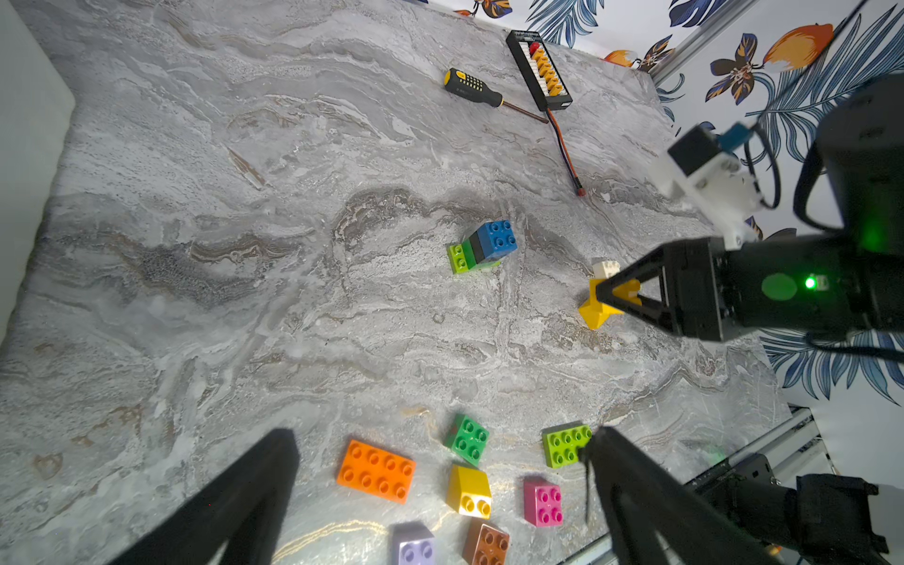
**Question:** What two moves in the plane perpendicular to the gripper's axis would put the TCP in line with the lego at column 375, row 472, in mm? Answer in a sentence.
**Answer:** In the gripper's own frame, pointing the fingers straight at the lego at column 375, row 472 calls for a shift of 61 millimeters to the left and 184 millimeters down.

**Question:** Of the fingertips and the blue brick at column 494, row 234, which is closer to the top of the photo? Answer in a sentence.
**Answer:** The blue brick at column 494, row 234 is closer to the top edge than the fingertips.

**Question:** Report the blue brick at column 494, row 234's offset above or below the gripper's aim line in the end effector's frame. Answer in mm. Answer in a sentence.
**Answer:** The up/down move of the end effector in its own frame that lines it up with the blue brick at column 494, row 234 is 35 millimeters down.

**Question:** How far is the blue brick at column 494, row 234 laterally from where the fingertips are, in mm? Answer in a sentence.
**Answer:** The lateral offset of the blue brick at column 494, row 234 from the gripper fingertips is 53 millimeters to the right.

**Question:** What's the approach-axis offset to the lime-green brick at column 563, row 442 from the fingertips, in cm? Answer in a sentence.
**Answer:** Ignoring sideways offset, the lime-green brick at column 563, row 442 is ahead of the fingertips along the gripper's axis by 17.0 centimeters.

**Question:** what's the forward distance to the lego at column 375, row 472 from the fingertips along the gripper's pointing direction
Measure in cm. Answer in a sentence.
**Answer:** The lego at column 375, row 472 lies ahead of the gripper tips, along the gripper axis, by 10.7 centimeters.

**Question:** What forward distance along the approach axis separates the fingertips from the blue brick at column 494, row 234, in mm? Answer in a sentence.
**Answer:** The forward distance from the fingertips along the gripper's axis to the blue brick at column 494, row 234 is 255 millimeters.

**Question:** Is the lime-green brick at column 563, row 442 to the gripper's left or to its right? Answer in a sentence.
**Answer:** To bring the tool in line with the lime-green brick at column 563, row 442, nudge it right.

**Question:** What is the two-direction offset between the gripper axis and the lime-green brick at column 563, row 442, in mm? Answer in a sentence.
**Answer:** To center the lime-green brick at column 563, row 442 on the tool axis, the gripper moves 132 millimeters to the right and 235 millimeters down.

